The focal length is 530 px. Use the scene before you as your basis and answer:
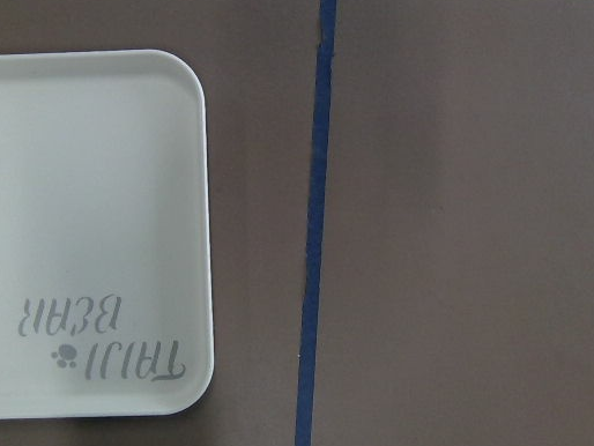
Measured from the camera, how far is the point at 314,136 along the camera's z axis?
341mm

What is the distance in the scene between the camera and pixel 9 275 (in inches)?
13.05

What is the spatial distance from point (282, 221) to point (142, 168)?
0.311ft

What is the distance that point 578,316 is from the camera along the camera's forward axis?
0.35 meters

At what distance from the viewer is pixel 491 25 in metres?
0.34

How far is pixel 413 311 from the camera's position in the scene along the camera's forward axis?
13.64 inches

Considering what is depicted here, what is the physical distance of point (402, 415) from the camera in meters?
0.35

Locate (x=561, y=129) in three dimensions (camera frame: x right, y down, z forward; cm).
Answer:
(16.8, -5.9, 34.9)

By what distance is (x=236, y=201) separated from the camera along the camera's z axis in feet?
1.11

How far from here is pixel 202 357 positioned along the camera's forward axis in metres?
0.34

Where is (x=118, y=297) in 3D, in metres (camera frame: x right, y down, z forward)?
(-0.114, 0.048, 0.335)

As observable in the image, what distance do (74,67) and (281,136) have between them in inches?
5.36

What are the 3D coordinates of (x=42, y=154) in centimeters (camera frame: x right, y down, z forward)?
(-16.1, -4.4, 33.1)

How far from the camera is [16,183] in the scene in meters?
0.33

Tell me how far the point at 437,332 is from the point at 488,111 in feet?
0.47

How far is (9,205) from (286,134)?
18.1 centimetres

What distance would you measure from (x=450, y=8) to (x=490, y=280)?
174 mm

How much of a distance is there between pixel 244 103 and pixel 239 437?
214mm
